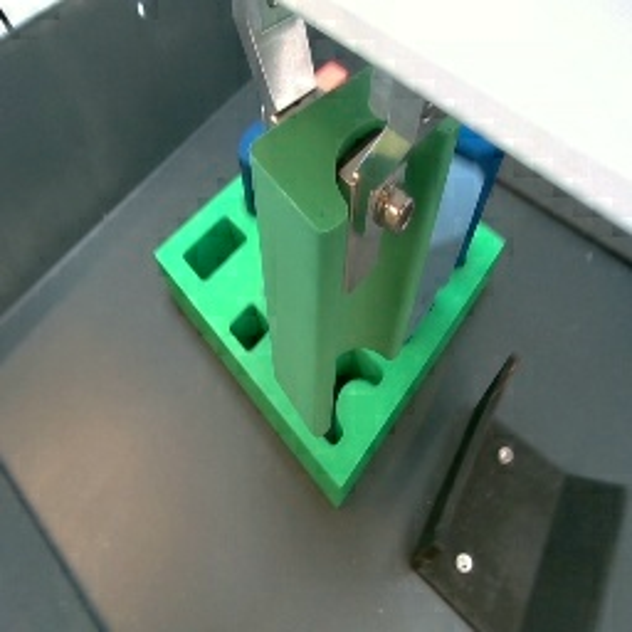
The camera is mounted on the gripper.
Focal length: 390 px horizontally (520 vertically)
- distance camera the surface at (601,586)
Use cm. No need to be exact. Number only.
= 25
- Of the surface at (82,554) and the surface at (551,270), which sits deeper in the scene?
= surface at (551,270)
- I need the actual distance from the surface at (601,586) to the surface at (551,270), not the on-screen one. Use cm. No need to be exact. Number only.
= 23
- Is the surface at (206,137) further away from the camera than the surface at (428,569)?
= yes
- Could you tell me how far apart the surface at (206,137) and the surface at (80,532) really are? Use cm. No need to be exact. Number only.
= 36
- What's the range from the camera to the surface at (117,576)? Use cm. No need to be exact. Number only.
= 29
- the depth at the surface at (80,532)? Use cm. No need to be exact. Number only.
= 30
